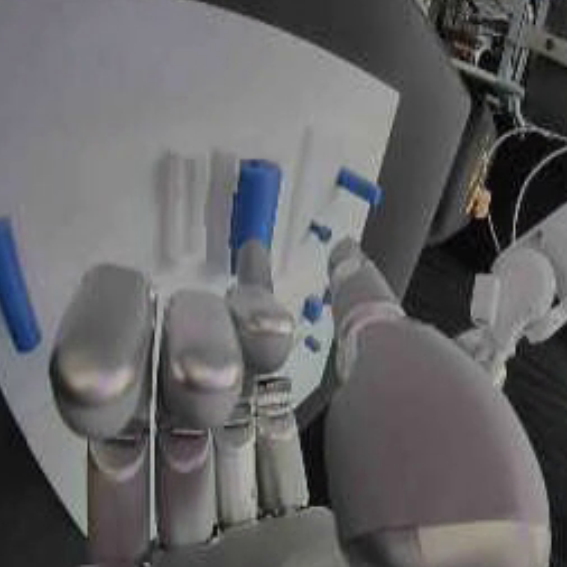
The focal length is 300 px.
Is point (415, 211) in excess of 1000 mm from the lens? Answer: no
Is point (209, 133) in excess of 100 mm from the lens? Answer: yes
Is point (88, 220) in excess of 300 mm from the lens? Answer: no
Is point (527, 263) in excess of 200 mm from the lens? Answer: yes
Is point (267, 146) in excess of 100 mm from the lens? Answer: yes
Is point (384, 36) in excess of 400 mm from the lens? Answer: no
